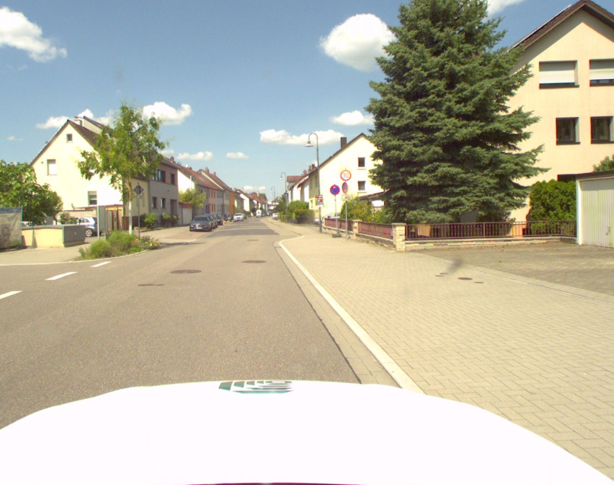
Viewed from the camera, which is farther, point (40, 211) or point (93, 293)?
point (40, 211)

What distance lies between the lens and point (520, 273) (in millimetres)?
10366

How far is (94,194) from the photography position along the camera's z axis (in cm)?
3796

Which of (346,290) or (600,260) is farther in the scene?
(600,260)

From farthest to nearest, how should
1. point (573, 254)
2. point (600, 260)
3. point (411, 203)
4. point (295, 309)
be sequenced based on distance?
point (411, 203) > point (573, 254) > point (600, 260) > point (295, 309)

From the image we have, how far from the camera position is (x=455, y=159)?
1730cm

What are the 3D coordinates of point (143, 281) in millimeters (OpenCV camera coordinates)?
(-3864, 901, 10112)

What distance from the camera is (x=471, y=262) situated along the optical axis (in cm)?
1262

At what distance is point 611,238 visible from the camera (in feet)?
49.6

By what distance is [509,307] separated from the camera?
7007mm

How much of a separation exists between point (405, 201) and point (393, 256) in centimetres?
406

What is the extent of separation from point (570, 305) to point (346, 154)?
47.2 m

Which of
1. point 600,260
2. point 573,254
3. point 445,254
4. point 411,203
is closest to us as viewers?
point 600,260

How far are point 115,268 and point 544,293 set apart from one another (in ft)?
34.6

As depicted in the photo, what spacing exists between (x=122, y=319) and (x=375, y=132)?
14.4 meters

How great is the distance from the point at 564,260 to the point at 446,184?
221 inches

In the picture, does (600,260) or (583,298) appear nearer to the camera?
(583,298)

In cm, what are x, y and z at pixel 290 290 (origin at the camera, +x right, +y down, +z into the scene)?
(-40, 93, 908)

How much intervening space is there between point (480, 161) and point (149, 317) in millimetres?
14042

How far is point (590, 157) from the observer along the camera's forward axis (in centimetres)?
2348

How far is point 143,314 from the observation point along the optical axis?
673cm

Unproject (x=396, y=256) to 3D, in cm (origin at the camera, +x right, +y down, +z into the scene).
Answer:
(271, 40, 1479)

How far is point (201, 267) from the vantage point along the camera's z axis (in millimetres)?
12540
